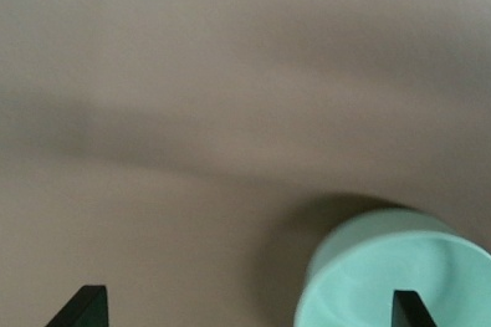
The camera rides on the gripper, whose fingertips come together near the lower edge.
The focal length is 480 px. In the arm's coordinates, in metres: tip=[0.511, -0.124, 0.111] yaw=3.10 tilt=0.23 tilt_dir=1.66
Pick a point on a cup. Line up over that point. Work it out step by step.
Cup: pixel (466, 308)
Going straight down, the gripper lands at: (256, 180)
Error right in the picture ≈ 0.125 m
Error up in the picture ≈ -0.082 m
Picture right, in the arm's axes = (cos(yaw), sin(yaw)) = (cos(3.10), sin(3.10)) = (-0.999, 0.042)
Picture up, in the arm's axes = (-sin(yaw), cos(yaw)) = (-0.042, -0.999)
Move = error right · picture right + error up · picture up = 0.125 · (-0.999, 0.042) + (-0.082) · (-0.042, -0.999) = (-0.121, 0.087) m
Target = tip + move = (0.511, -0.124) + (-0.121, 0.087) = (0.390, -0.037) m
Distance to move = √((-0.121)² + 0.087²) = 0.149 m
Lined up to begin with (within 0.02 m)? 0.149 ≥ 0.02, so no
